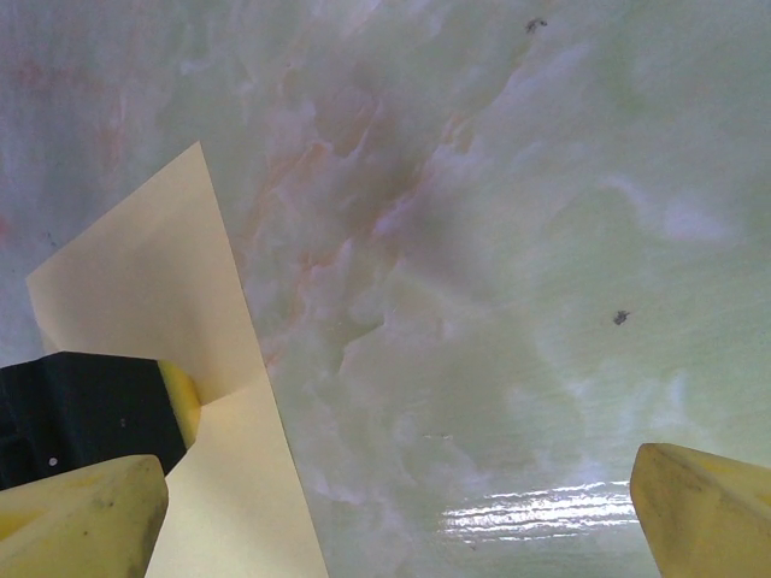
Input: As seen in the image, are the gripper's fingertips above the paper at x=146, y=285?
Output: No.
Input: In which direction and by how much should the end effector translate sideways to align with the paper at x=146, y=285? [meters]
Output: Best guess: 0.115 m to the left.
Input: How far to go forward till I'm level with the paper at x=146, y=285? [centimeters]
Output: About 12.9 cm, forward only.
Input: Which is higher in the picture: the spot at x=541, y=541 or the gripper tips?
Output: The gripper tips are higher in the picture.
